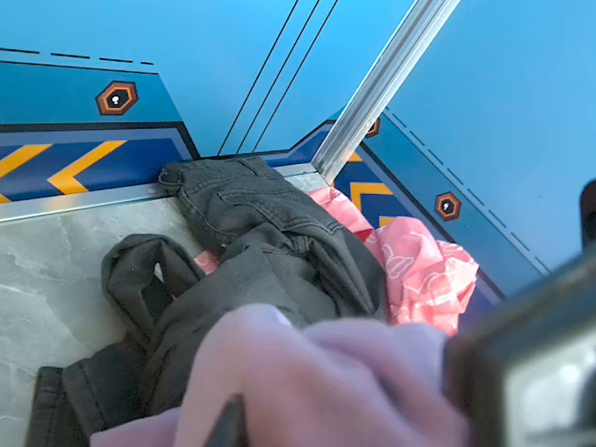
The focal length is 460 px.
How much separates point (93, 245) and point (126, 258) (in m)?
0.089

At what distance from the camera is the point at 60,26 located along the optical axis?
38.3 centimetres

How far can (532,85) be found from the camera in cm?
64.7

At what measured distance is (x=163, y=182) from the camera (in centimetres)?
59.3

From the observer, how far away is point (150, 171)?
602 mm

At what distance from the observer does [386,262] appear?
527 millimetres

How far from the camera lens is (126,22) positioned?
1.369 ft

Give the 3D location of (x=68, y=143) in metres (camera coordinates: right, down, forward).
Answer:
(-0.242, -0.081, 0.484)

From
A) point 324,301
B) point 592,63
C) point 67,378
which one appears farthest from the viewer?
point 592,63

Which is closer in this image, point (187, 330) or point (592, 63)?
point (187, 330)

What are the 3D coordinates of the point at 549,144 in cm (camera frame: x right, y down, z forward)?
(36.5, -10.9, 65.0)

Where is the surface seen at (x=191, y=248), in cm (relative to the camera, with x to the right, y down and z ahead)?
(-12.5, 2.4, 55.2)

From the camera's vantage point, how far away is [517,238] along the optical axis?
2.309 feet

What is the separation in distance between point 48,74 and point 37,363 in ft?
0.757

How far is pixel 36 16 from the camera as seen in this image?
36.3cm

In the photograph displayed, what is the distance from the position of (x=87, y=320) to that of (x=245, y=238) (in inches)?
6.28

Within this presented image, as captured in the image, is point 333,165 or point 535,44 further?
point 333,165

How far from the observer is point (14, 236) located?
1.472ft

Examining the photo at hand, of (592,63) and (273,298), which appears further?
(592,63)

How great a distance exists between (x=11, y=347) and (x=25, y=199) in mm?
179

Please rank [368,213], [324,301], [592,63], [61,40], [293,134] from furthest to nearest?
[368,213]
[293,134]
[592,63]
[324,301]
[61,40]

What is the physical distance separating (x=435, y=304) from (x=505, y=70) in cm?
41.0

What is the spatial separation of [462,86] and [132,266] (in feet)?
1.831
